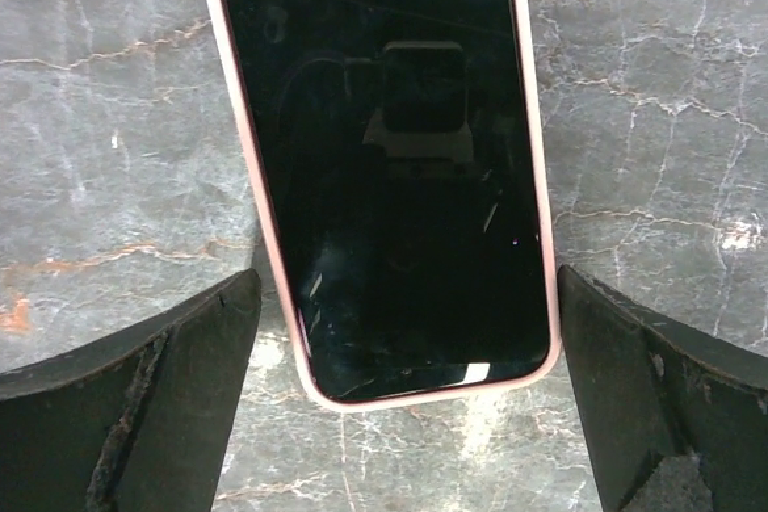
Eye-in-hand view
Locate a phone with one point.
(393,166)

